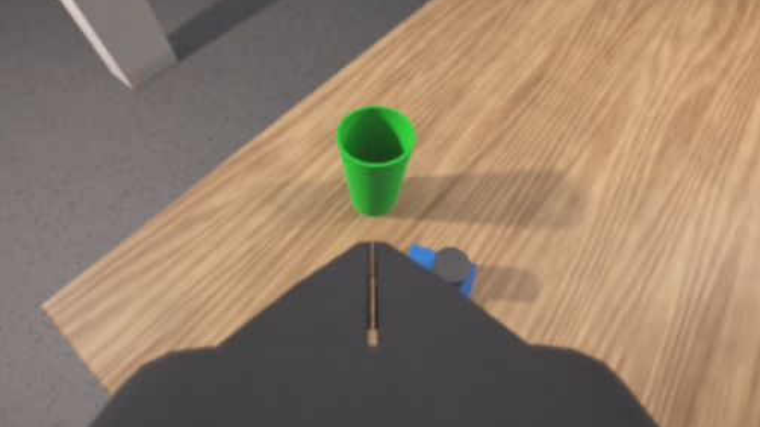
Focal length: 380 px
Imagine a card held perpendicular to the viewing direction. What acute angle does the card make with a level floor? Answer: 29 degrees.
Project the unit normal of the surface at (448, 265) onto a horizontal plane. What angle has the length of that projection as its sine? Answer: 0 degrees.
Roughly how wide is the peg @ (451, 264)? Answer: 35 millimetres.
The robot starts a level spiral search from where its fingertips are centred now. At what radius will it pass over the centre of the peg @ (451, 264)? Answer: 111 millimetres.
